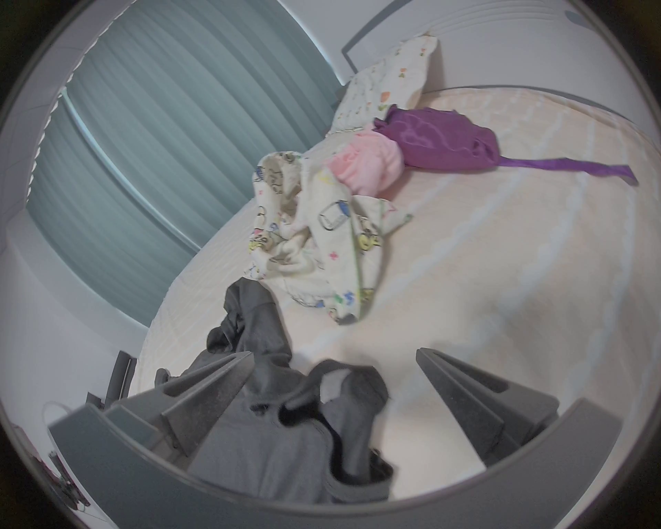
farther from camera (the surface at x=384, y=353 vs the surface at x=317, y=286) = surface at x=317, y=286
camera range to the surface at x=436, y=338 (centimetres) = 11.1
the surface at x=199, y=125 z distance from camera (centimetres) = 89.2
sensor-to-surface at x=370, y=156 distance (centimetres) = 20.5
the surface at x=384, y=353 → the surface at x=436, y=338 length (centimetres) = 4.1
the surface at x=344, y=291 distance from lens (centimetres) = 14.7
